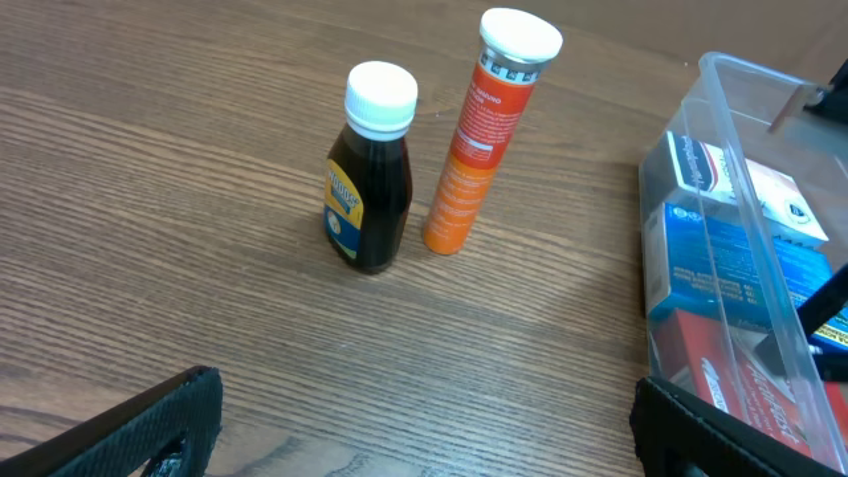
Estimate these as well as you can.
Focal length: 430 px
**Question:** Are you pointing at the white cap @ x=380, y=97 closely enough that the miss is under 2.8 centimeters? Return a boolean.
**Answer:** false

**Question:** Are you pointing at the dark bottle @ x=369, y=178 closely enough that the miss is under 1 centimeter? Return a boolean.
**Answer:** false

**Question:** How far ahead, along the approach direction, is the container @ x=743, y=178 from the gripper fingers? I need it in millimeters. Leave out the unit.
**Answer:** 141

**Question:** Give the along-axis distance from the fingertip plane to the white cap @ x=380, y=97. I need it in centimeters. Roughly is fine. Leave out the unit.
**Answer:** 11

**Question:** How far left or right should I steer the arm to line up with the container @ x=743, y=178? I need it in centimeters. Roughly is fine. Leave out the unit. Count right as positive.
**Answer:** +17

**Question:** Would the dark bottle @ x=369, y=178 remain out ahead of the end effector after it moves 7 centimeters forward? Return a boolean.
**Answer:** true

